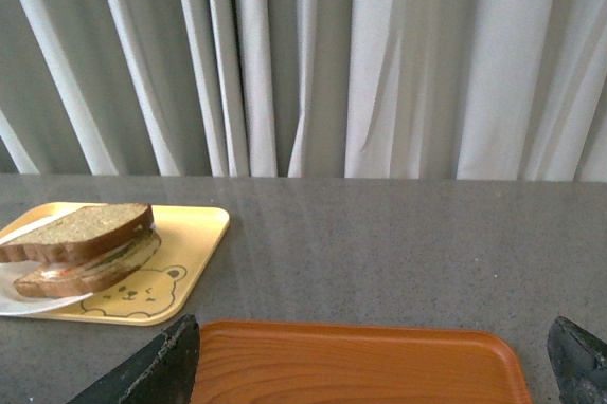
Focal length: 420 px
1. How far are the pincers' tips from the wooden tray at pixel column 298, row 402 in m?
0.280
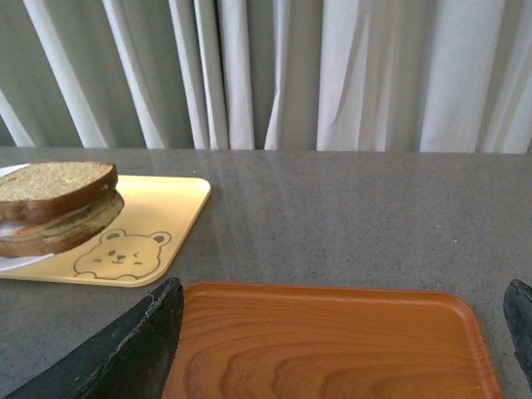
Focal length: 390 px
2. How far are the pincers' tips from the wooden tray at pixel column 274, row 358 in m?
0.278
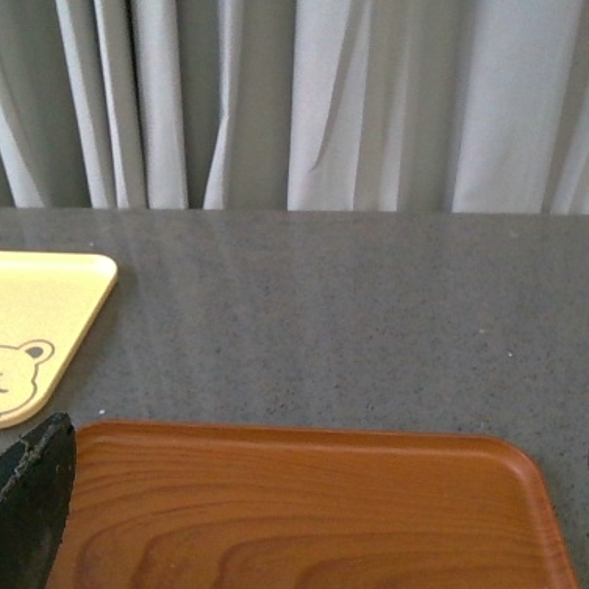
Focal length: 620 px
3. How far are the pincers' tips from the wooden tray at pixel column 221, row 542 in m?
0.278
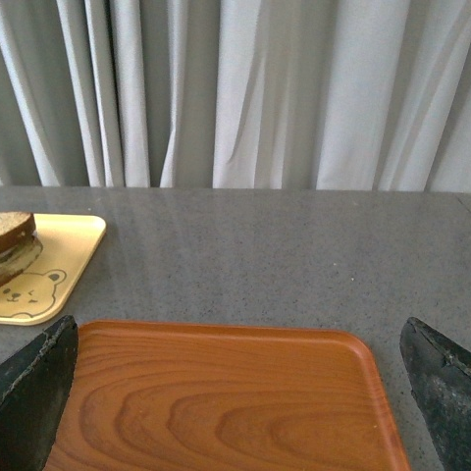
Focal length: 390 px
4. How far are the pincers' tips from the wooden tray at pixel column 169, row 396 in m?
0.280
